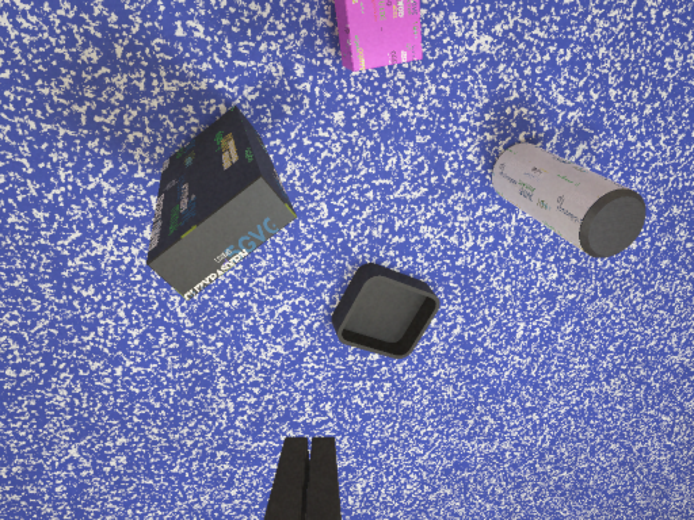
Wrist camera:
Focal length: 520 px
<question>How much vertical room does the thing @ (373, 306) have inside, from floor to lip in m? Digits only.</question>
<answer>0.02</answer>
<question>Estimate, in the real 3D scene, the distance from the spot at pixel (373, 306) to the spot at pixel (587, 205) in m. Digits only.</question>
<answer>0.22</answer>
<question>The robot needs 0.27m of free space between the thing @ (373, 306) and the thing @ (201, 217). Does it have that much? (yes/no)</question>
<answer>No</answer>
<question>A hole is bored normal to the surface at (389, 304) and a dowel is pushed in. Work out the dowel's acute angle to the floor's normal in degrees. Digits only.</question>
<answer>0</answer>
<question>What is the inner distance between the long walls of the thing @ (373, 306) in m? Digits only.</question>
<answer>0.07</answer>
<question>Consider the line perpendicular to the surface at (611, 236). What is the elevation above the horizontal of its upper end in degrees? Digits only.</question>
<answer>90</answer>
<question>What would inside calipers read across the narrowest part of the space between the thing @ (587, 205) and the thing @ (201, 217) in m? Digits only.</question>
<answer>0.21</answer>
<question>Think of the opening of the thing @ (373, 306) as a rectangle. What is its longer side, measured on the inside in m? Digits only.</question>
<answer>0.08</answer>
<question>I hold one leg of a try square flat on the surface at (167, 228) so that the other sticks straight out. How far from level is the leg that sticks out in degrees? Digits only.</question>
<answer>0</answer>
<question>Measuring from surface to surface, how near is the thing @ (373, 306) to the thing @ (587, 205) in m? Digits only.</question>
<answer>0.11</answer>
